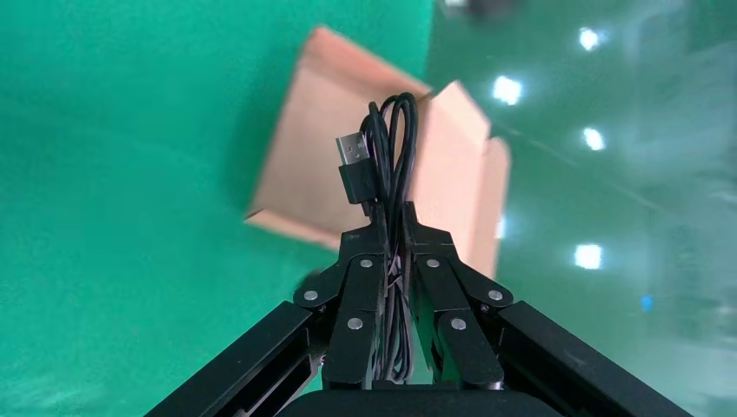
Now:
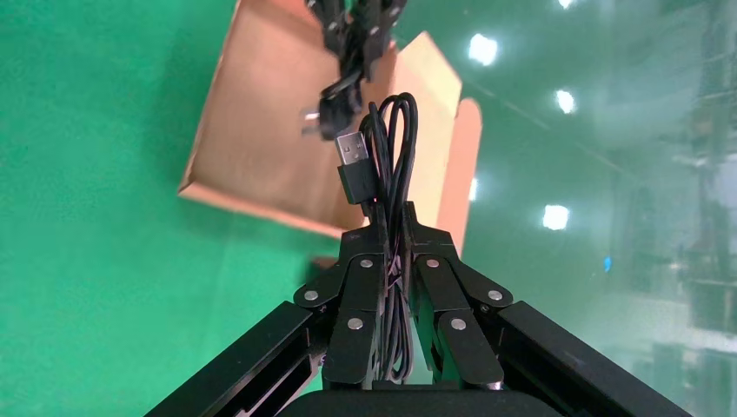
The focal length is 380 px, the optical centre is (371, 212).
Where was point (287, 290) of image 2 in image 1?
hidden
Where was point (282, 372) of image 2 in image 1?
on the gripper
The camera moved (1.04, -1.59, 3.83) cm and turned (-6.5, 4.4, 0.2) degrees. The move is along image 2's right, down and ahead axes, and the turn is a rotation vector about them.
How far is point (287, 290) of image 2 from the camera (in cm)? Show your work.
In image 1: hidden, so can't triangulate
Estimated depth ≈ 35.6 cm
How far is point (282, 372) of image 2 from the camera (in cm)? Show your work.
In image 1: it moves with the camera, so can't triangulate
Estimated depth ≈ 8.9 cm
